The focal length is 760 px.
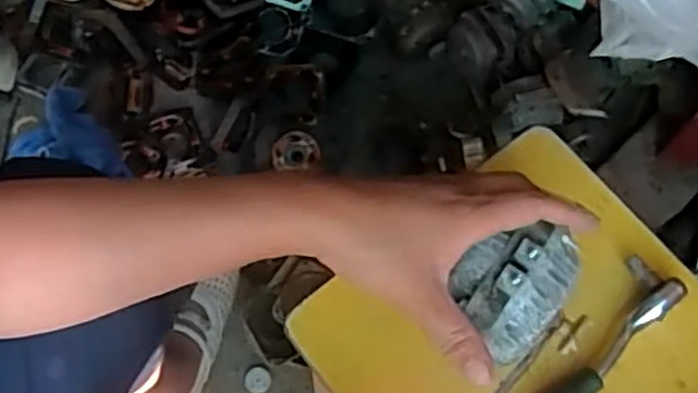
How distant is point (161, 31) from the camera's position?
94.3cm

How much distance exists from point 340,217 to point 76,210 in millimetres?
139

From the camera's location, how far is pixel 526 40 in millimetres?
1013

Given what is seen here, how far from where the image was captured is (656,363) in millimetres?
492

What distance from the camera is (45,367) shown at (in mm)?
451

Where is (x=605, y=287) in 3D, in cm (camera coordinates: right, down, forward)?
(16.9, 6.0, 50.9)

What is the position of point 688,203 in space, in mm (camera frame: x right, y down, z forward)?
(422, 8, 963)

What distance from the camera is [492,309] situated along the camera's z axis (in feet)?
1.374

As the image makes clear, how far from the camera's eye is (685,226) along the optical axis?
3.147 ft

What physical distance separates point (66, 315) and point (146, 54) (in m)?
0.571

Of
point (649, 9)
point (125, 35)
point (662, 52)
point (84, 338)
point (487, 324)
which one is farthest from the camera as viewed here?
point (125, 35)

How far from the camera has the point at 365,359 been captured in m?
0.492

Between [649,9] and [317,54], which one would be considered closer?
[649,9]

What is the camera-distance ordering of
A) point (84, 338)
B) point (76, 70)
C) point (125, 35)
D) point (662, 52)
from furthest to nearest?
point (76, 70)
point (125, 35)
point (84, 338)
point (662, 52)

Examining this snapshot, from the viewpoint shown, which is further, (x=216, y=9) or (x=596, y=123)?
(x=596, y=123)

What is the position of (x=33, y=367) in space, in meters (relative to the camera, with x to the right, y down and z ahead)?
(-0.190, 0.103, 0.449)

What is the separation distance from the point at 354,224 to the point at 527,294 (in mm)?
106

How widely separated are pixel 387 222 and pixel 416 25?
0.661 m

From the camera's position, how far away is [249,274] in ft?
3.019

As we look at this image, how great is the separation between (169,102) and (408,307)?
2.413 ft

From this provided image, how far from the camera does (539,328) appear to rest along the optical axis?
42.3 centimetres

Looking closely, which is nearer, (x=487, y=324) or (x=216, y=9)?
(x=487, y=324)

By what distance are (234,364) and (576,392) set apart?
0.514 metres
